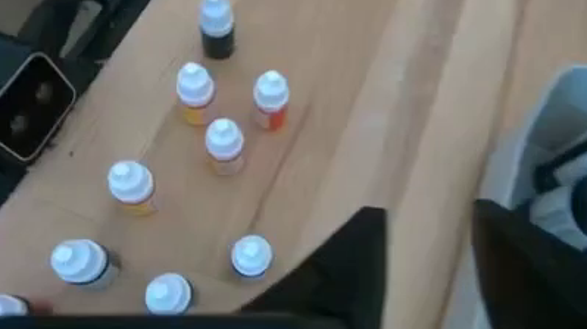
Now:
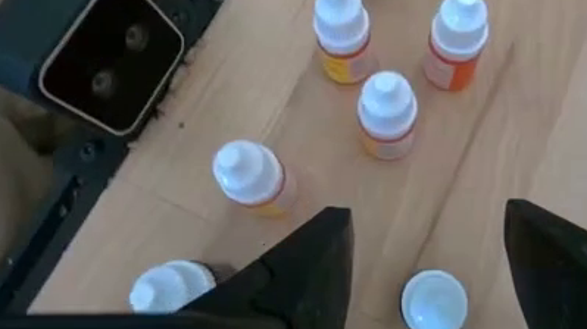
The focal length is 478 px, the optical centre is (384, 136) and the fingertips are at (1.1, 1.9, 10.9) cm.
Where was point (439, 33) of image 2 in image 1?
[257, 95]
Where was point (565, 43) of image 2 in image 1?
[344, 100]
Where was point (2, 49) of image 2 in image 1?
out of view
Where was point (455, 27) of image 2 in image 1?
[267, 92]
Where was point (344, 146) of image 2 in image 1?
[195, 165]
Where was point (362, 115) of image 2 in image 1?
[208, 145]
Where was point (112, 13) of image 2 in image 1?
[29, 77]
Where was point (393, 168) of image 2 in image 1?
[229, 180]
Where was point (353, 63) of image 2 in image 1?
[203, 112]
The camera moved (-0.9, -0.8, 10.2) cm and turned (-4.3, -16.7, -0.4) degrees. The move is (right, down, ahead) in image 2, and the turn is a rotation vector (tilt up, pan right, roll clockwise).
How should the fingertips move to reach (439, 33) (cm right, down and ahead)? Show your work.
In image 1: (257, 95)
Lens distortion: small
With the camera's turn undone = (257, 95) rotated by (4.3, 16.7, 0.4) degrees = (399, 60)
Shift in x = 399 - 439 = -40 px
Pixels from centre = 399 - 384 = 15 px
Depth = (focal length × move right - pixels from centre × move ahead) / shift = (478 × (-0.9) - 15 × 10.2) / (-40) = (-430.2 - 153) / (-40) = -583.2 / (-40) = 14.6 cm
Right of the camera = (x - centre x) × depth / focal length = (439 - 384) × 14.6 / 478 = 1.7 cm
Down from the camera = (y - centre y) × depth / focal length = (33 - 136) × 14.6 / 478 = -3.1 cm
From the fingertips = (right, down, depth) - fingertips = (1.7, -3.1, 14.6) - (1.1, 1.9, 10.9) = (0.6, -5.0, 3.7) cm
Between the fingers? no
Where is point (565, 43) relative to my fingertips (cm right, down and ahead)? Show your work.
In image 1: (344, 100)
Lens distortion: small
With the camera's turn undone = (344, 100) rotated by (4.3, 16.7, 0.4) degrees = (486, 63)
Shift in x = 486 - 565 = -79 px
Pixels from centre = 486 - 384 = 102 px
Depth = (focal length × move right - pixels from centre × move ahead) / shift = (478 × (-0.9) - 102 × 10.2) / (-79) = (-430.2 - 1040.4) / (-79) = -1470.6 / (-79) = 18.6 cm
Right of the camera = (x - centre x) × depth / focal length = (565 - 384) × 18.6 / 478 = 7.0 cm
Down from the camera = (y - centre y) × depth / focal length = (43 - 136) × 18.6 / 478 = -3.6 cm
From the fingertips = (right, down, depth) - fingertips = (7.0, -3.6, 18.6) - (1.1, 1.9, 10.9) = (5.9, -5.5, 7.7) cm
Between the fingers? no
